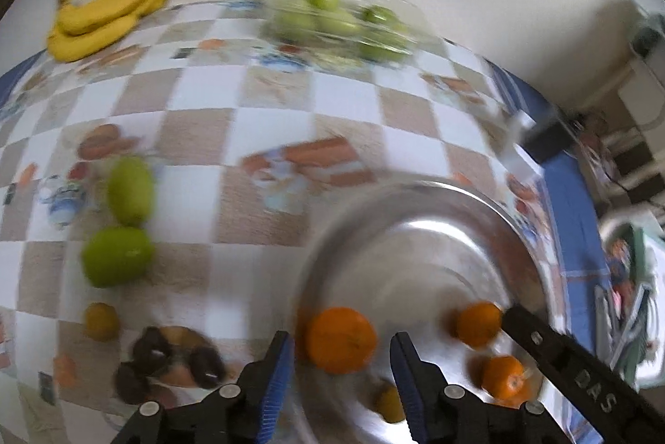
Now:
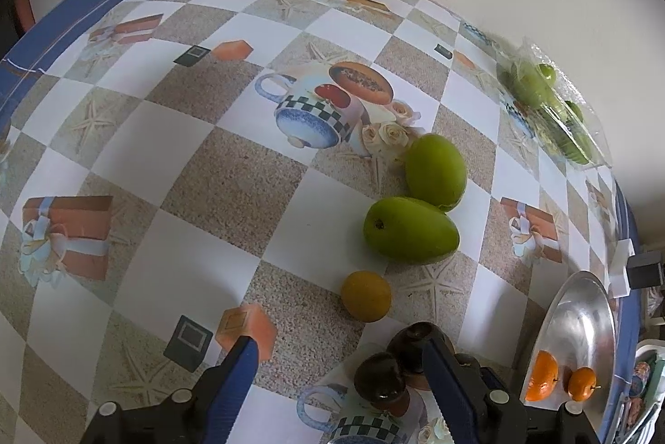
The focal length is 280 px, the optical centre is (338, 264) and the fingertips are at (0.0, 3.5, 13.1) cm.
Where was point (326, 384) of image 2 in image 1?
[112, 395]
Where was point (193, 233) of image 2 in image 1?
[29, 318]
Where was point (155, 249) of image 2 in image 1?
[20, 336]
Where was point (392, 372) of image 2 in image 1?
[129, 378]
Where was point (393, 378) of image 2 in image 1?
[128, 382]
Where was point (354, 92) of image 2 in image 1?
[91, 157]
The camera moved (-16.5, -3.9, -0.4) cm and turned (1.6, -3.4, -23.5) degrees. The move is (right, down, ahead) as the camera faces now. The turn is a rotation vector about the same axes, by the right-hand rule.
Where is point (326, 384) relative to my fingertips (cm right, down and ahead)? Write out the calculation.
Match in image 1: (112, 395)
Lens distortion: too large to triangulate
Depth by eye: about 14.2 cm
Right of the camera: about -0.6 cm
Down from the camera: about 6.5 cm
Offset = (right, down, depth) - fingertips = (-0.6, 6.5, 14.2) - (0.0, 3.5, 13.1) = (-0.6, 3.0, 1.1) cm
Between the fingers? no
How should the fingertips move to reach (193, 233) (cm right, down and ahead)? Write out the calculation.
Match in image 1: (29, 318)
Lens distortion: too large to triangulate
Depth by eye: about 13.5 cm
Right of the camera: about -7.8 cm
Down from the camera: about -1.7 cm
Offset = (right, down, depth) - fingertips = (-7.8, -1.7, 13.5) - (0.0, 3.5, 13.1) = (-7.8, -5.2, 0.4) cm
Between the fingers? no
